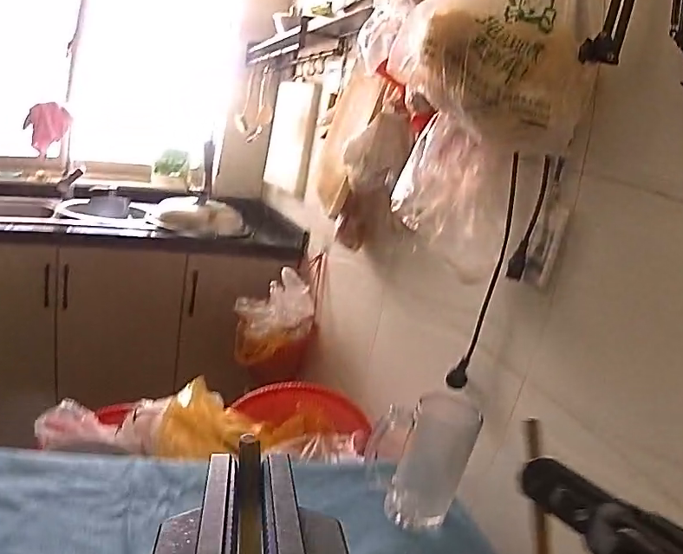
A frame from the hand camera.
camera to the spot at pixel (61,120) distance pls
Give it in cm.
~154.1 cm
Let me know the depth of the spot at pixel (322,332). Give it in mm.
~1418 mm
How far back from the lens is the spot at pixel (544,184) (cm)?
~72.4 cm
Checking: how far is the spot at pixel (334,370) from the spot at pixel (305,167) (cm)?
~64.9 cm
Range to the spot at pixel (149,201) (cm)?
~184.3 cm
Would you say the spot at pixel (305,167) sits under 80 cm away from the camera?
nope
